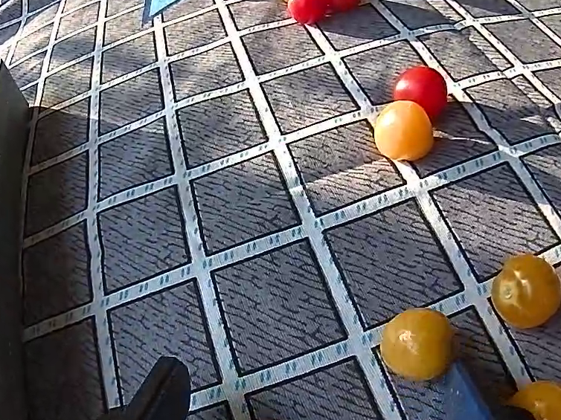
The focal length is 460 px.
- When adding a border on one side to centre the red tomato at 421,86, which side gets the border, left or right?
- Right.
- If pixels are streamed from the bottom row upward, does the yellow fruit at 417,341 arrive before the red tomato at 421,86?
- Yes.
- After the wrist spins the camera 180 degrees about its viewing axis, where does the yellow fruit at 417,341 appear, right or left?
- Left.
